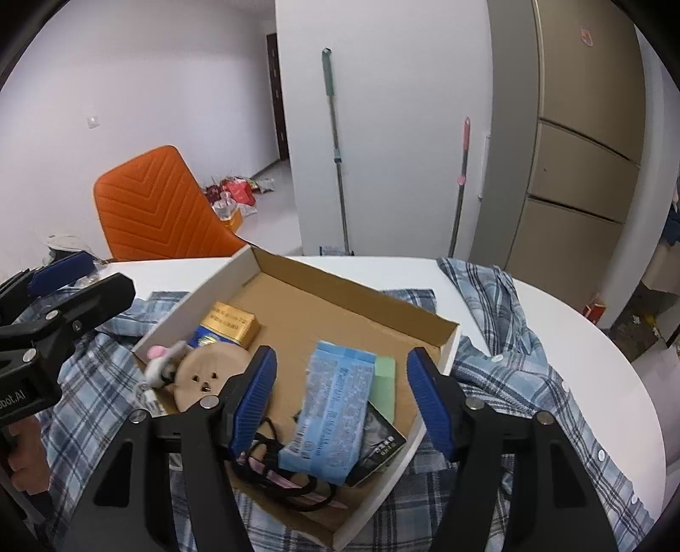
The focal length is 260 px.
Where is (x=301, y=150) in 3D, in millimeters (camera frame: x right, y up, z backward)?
(-182, 651, -1143)

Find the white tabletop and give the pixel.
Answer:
[616,382]

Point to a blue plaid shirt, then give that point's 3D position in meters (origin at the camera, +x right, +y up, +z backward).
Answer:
(510, 373), at (0.132, -0.069, -0.162)

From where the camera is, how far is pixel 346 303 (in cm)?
25.1

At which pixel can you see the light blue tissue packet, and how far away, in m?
(335,408), 0.136 m

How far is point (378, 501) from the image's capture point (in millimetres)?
106

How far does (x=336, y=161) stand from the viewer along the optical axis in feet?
3.722

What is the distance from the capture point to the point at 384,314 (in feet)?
0.749

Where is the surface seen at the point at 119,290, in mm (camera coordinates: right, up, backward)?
(-111, -3, -97)

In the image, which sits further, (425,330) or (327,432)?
(425,330)

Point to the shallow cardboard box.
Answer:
[446, 339]

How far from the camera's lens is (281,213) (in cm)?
226.4

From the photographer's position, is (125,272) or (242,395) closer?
(242,395)

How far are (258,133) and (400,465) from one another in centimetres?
381.3

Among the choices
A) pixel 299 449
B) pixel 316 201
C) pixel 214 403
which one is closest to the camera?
pixel 214 403

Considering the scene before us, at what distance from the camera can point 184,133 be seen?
178.2 centimetres

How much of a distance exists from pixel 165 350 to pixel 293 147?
1202 millimetres

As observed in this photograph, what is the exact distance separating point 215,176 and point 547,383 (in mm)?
2937

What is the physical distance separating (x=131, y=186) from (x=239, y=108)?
269.1 cm

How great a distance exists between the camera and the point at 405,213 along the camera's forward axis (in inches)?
49.52

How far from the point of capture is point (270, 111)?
3.207 meters
